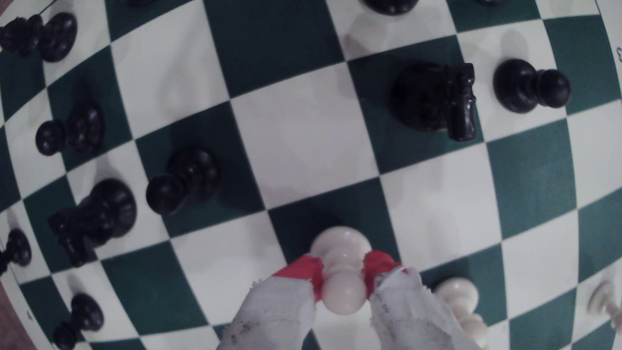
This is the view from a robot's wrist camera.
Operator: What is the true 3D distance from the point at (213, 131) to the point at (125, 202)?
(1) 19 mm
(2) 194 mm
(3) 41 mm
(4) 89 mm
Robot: 3
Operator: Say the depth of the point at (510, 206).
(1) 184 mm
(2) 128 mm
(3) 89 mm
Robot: 2
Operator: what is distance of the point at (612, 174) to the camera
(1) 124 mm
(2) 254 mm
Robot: 1
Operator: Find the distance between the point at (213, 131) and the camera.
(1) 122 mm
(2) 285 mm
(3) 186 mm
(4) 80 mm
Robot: 1
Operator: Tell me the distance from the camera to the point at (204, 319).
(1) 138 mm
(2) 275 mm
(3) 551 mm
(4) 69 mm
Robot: 1
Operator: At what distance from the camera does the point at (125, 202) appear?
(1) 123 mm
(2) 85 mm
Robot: 1
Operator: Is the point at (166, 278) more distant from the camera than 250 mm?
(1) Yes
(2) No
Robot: 2
